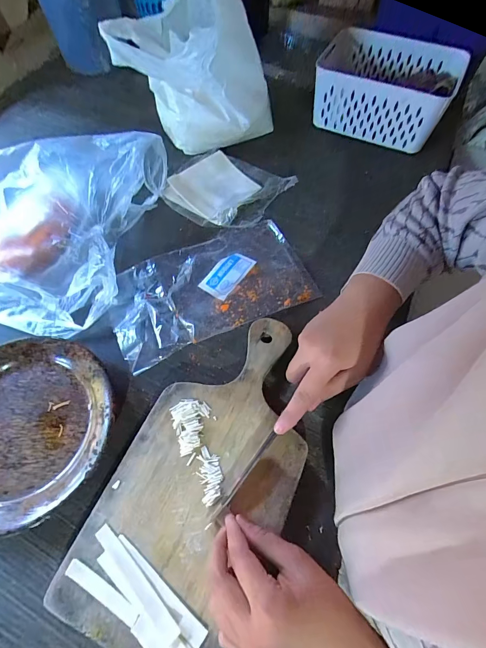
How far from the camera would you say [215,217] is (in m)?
0.46

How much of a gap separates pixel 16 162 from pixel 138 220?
152 millimetres

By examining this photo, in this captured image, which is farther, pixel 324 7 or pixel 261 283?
pixel 324 7

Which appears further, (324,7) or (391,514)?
(324,7)

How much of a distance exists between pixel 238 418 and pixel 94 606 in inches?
7.31

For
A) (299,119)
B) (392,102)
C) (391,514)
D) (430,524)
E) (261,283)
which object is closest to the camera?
(430,524)

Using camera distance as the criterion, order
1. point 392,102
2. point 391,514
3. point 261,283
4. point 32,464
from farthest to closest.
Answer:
point 392,102
point 261,283
point 32,464
point 391,514

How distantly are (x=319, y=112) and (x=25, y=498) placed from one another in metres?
0.67

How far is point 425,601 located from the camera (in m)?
0.19

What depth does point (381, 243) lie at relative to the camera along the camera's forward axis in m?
0.38

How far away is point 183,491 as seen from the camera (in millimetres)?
305

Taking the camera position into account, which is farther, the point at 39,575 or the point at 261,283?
the point at 261,283

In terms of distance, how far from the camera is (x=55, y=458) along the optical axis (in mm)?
323

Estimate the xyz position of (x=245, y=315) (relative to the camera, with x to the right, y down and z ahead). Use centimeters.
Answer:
(0.3, -1.0, 40.3)

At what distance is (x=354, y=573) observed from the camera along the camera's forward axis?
0.24 m

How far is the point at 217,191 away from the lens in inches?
19.44

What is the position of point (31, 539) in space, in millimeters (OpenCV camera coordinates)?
(-191, 195, 301)

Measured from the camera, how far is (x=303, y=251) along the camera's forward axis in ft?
1.48

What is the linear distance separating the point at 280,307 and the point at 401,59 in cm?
51.4

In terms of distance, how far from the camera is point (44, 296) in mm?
385

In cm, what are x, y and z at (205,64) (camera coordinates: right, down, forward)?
(-5.3, -36.1, 46.4)

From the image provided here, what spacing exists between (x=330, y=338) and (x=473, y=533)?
16.6cm

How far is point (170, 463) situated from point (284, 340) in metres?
0.17
